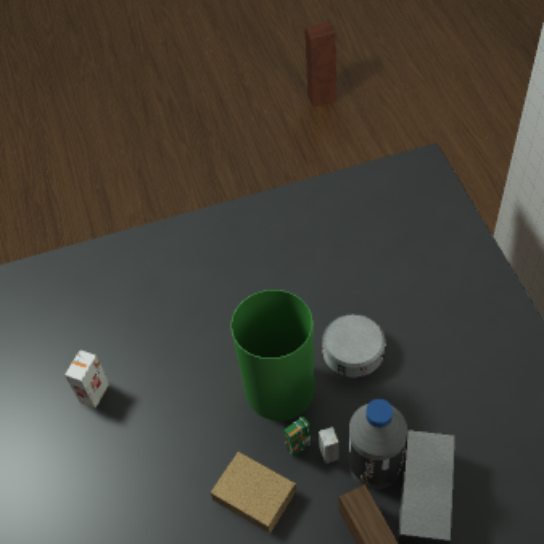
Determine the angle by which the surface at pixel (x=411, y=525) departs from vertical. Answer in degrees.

90

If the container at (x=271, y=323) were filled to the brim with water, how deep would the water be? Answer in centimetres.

16.5

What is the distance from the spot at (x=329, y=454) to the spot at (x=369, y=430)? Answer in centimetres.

11.4

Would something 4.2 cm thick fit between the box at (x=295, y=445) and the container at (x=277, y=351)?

no

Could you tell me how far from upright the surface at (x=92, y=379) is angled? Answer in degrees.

1

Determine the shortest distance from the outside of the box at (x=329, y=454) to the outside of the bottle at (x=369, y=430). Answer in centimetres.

1.3

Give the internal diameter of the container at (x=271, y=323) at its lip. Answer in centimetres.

9.6

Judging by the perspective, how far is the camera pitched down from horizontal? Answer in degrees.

54

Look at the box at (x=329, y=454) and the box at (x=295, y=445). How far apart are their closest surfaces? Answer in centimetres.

1.3

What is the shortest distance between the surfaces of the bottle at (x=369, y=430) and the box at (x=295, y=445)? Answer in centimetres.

5.2

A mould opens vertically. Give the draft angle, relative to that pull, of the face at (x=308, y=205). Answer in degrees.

90

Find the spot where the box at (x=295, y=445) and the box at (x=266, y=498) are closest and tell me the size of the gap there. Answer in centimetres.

3.7

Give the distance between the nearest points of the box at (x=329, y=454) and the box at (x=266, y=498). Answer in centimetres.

5.2

